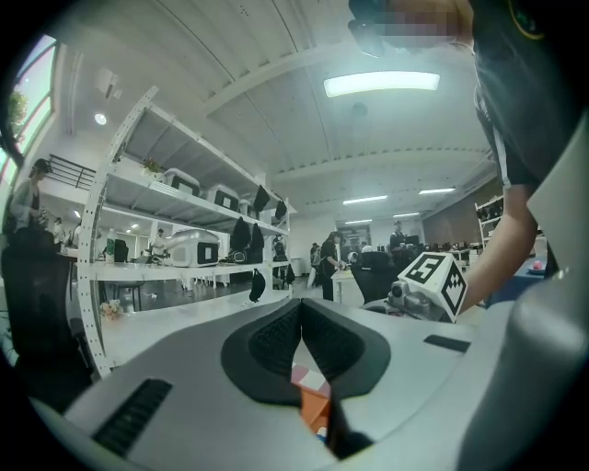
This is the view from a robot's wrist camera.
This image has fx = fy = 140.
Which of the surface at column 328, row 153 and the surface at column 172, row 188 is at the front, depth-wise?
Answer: the surface at column 172, row 188
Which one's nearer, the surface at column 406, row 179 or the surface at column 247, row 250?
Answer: the surface at column 247, row 250
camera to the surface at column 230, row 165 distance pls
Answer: approximately 3.3 feet
